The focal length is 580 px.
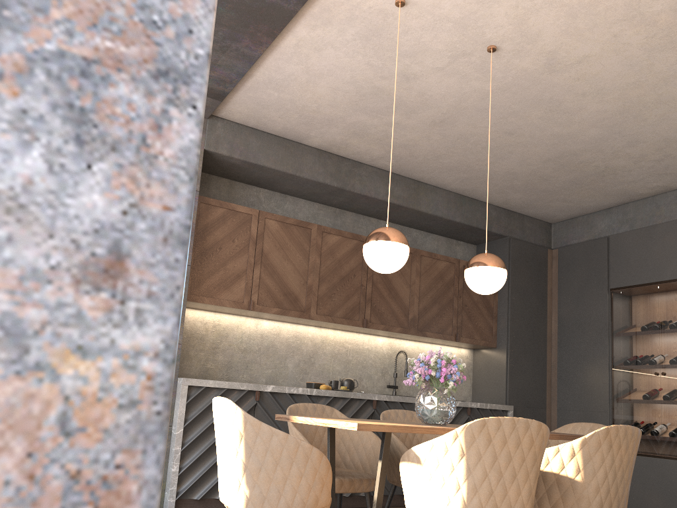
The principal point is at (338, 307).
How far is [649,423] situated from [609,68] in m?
3.31

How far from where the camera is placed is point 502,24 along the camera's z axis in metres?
3.36

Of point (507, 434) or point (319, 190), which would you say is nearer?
point (507, 434)

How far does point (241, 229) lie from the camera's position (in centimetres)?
486

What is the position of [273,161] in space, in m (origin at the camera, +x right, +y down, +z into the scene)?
(-0.55, -1.23, 4.92)

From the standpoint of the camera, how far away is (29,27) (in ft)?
0.54

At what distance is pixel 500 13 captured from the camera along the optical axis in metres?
3.27

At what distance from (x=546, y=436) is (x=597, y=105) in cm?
291

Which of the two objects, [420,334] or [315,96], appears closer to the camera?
[315,96]

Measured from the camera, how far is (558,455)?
8.08 ft

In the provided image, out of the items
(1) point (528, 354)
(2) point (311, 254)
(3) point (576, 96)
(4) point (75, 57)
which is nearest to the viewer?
(4) point (75, 57)

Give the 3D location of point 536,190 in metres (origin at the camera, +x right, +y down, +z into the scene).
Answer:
(1.95, -1.16, 5.75)

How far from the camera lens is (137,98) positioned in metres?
0.18

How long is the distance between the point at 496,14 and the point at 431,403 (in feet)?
7.21

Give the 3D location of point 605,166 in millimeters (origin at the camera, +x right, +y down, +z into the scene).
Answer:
(2344, -1237, 5117)

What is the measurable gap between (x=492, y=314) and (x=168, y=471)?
3.70 m

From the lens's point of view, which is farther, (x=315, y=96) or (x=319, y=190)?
(x=319, y=190)

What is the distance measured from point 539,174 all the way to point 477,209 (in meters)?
0.85

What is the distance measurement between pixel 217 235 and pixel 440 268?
236 cm

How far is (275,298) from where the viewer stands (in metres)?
4.95

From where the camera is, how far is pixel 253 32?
11.5ft

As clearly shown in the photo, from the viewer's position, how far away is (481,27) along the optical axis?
11.2 feet

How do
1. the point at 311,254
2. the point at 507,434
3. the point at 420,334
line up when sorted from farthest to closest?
the point at 420,334 > the point at 311,254 > the point at 507,434
